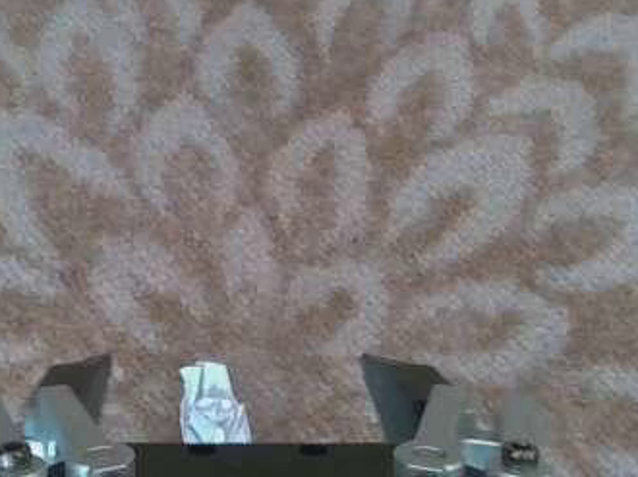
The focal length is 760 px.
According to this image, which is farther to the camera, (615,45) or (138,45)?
(615,45)

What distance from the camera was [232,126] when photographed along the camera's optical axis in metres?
0.278

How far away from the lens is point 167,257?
0.251 m

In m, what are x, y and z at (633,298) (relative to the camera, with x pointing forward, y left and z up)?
(0.276, -0.105, -0.020)

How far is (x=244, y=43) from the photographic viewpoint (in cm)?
29.6

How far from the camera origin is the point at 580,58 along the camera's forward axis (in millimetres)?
322

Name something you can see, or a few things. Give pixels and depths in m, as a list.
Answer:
- small white scrap [215,402]: 0.221 m

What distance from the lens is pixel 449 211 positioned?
0.279 m

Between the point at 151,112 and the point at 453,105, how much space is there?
11.6 cm

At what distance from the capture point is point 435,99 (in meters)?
0.300

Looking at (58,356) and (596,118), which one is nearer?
(58,356)

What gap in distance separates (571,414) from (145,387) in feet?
0.437

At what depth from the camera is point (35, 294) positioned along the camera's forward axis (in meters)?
0.237

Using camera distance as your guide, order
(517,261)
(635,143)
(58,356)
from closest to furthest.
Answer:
(58,356) < (517,261) < (635,143)

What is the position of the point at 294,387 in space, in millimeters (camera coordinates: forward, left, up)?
(240, 8, -46)

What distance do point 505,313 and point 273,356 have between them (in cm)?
8.0

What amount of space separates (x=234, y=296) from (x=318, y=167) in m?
0.059

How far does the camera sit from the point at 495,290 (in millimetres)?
268
